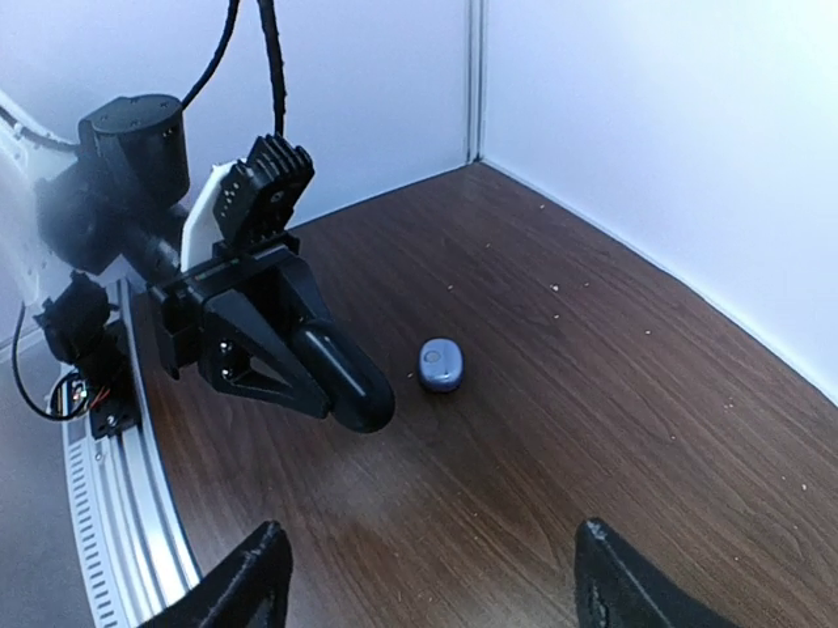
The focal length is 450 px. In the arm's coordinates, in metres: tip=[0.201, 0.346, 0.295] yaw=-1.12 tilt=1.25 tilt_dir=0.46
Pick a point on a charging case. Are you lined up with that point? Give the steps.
Charging case: at (441, 365)
Going straight down, the gripper lands: below the picture
Offset right in the picture: about 0.007 m
Offset up in the picture: about 0.273 m
Picture right, in the arm's axes = (cos(yaw), sin(yaw)) = (cos(-1.12), sin(-1.12)) = (0.436, -0.900)
Picture up, in the arm's axes = (-sin(yaw), cos(yaw)) = (0.900, 0.436)
Move = offset right * picture right + offset up * picture up = 0.007 * (0.436, -0.900) + 0.273 * (0.900, 0.436) = (0.249, 0.113) m
New position = tip + move = (0.201, 0.346) + (0.249, 0.113) = (0.450, 0.459) m
Length of the move = sqrt(0.249^2 + 0.113^2) = 0.273 m
Lined up (within 0.02 m)? 0.273 >= 0.02, so no
